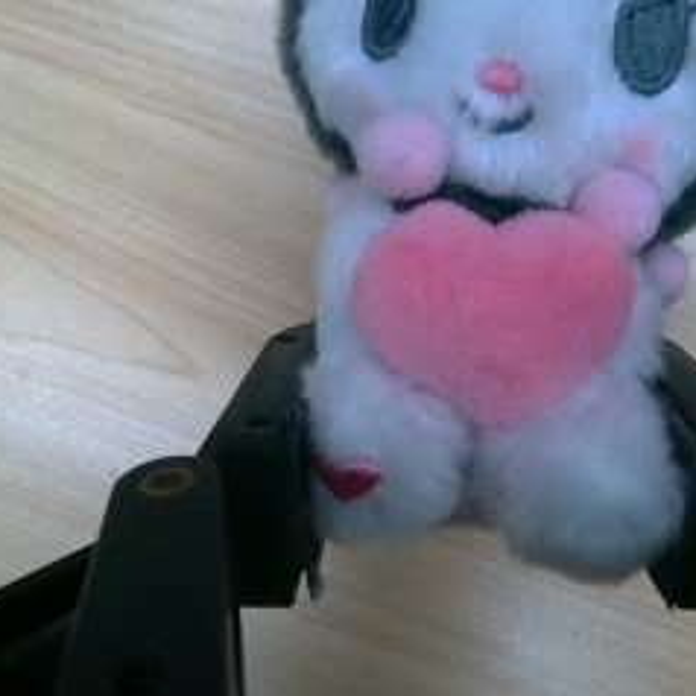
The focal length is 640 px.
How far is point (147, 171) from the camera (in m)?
0.138
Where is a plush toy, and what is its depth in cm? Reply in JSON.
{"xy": [542, 130], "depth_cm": 6.0}
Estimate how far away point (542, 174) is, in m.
0.062
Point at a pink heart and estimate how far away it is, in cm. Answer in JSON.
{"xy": [489, 302], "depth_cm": 5.7}
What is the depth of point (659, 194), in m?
0.063
